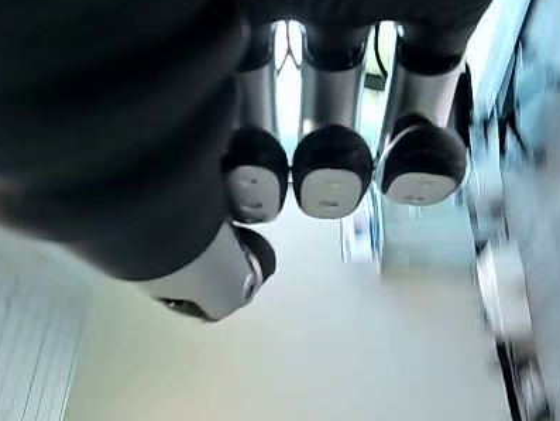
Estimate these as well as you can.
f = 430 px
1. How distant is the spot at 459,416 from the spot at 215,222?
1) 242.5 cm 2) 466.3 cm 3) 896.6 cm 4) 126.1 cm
1
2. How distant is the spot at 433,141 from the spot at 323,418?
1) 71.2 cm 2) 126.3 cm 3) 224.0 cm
3
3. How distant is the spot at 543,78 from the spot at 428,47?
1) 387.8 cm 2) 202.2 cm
2
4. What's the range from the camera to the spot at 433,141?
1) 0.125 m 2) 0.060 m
1
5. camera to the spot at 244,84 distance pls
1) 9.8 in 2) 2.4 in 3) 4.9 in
3
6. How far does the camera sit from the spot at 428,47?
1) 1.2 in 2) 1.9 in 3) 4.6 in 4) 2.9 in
3
